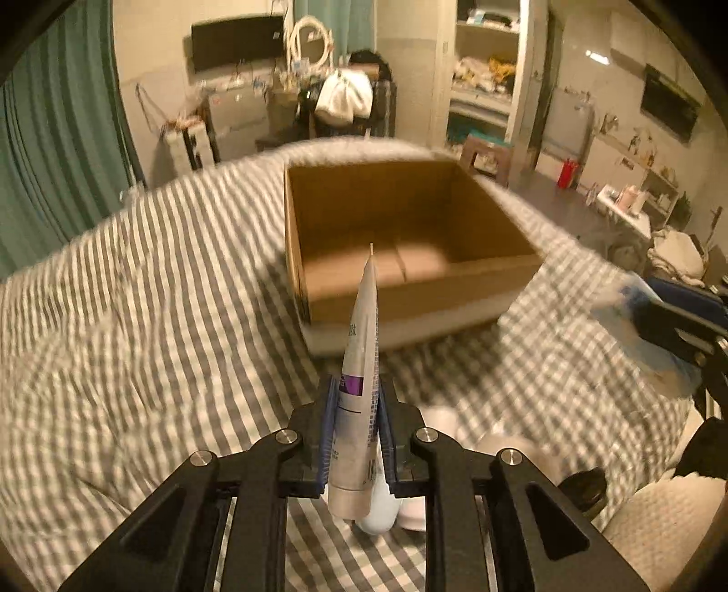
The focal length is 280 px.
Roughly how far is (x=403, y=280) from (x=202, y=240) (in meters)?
0.307

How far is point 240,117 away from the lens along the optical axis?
142.9 cm

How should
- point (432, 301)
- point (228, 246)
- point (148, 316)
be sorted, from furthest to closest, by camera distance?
point (228, 246)
point (148, 316)
point (432, 301)

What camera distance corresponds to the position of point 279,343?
272 mm

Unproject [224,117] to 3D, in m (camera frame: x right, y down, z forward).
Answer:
(-0.846, -1.246, 1.350)

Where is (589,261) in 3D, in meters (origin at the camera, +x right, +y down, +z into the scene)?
(0.400, -0.083, 0.346)

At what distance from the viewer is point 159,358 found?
244mm

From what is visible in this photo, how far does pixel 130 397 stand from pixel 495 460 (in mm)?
329

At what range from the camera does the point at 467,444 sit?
0.720 ft

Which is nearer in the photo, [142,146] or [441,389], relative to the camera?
[441,389]

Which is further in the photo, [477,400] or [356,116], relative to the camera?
[356,116]

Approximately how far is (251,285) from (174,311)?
0.336 feet

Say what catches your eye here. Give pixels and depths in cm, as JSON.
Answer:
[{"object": "checked bedspread", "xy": [137, 319], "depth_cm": 27.3}, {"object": "white tube", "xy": [362, 364], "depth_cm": 10.1}]

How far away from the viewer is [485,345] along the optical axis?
0.929 feet

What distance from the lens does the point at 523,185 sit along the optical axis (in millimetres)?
2084

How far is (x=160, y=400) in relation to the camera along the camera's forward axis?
22.0 centimetres

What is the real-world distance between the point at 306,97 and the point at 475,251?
127.6 cm

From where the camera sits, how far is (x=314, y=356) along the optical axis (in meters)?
0.256
